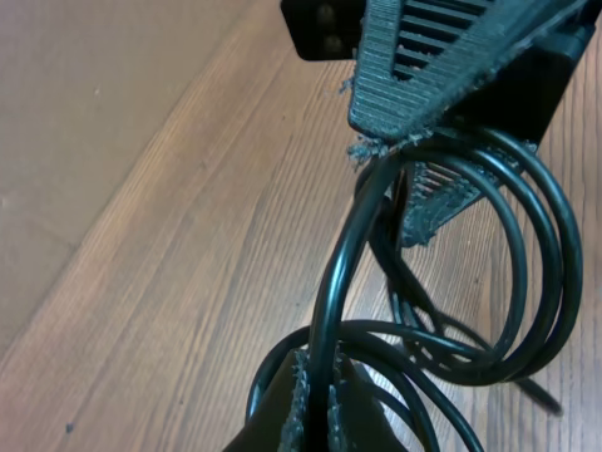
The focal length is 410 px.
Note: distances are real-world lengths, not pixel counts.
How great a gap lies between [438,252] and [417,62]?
32.7 centimetres

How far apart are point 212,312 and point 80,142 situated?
0.321 metres

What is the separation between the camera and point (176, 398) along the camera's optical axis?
42.0 centimetres

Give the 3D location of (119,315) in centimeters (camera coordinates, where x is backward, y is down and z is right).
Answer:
(-50.4, 10.8, -21.8)

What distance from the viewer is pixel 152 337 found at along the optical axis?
0.470 m

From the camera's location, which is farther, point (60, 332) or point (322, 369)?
point (60, 332)

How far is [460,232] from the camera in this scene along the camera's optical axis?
40.2 centimetres

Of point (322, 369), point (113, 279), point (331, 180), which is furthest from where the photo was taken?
point (113, 279)

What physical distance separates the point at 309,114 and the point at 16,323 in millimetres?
476

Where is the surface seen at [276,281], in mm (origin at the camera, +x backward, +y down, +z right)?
(-450, 61, -26)

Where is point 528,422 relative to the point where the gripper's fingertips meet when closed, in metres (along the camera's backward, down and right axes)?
(-0.207, 0.118, 0.171)

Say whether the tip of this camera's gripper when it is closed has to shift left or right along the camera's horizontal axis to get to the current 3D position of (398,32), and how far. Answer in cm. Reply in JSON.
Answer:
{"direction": "right", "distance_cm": 2.0}

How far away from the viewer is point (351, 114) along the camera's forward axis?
0.101 meters

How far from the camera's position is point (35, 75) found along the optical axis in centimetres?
52.2

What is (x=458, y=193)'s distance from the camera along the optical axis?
6.44 inches

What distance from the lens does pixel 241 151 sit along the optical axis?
1.916 ft

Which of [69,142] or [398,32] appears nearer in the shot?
[398,32]

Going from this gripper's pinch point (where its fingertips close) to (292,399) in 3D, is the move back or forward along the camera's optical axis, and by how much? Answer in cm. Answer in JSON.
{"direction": "back", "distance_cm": 2.7}

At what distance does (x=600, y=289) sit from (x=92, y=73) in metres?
0.654

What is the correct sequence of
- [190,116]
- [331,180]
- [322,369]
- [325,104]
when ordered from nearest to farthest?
[322,369], [331,180], [325,104], [190,116]

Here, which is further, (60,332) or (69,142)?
(69,142)

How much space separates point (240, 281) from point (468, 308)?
0.245m

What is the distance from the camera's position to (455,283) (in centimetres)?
37.8

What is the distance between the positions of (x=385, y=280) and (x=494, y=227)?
0.120 meters

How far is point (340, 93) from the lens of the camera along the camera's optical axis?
1.888 feet

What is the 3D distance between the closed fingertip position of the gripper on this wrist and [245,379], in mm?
335

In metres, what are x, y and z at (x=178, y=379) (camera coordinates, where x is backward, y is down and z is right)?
(-0.430, 0.160, -0.126)
